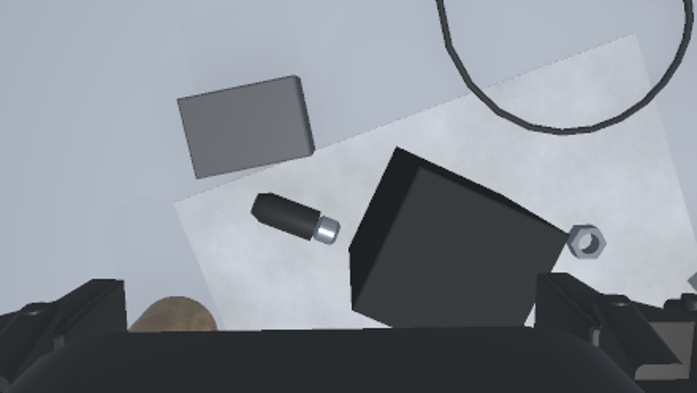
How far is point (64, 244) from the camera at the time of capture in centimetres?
32.3

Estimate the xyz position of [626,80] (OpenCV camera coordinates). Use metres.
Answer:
(0.169, -0.071, 0.307)

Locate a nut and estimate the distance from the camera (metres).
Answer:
(594, 244), 0.321 metres

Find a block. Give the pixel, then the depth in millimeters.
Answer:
(246,125), 271 millimeters

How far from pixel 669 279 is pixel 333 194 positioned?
0.222 m

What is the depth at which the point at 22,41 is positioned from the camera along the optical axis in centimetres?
30.0

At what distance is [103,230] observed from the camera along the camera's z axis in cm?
32.2

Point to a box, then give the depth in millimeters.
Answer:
(447, 251), 224 millimeters

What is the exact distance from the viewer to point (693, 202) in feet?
1.060

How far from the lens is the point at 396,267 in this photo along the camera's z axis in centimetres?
22.5

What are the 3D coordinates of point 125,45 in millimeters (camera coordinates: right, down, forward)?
(-132, -90, 301)

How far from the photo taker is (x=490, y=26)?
0.301 m

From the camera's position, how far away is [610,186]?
0.319 meters

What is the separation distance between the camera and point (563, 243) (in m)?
0.224

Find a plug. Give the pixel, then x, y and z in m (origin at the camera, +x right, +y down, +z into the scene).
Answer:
(295,217), at (-0.031, 0.012, 0.301)
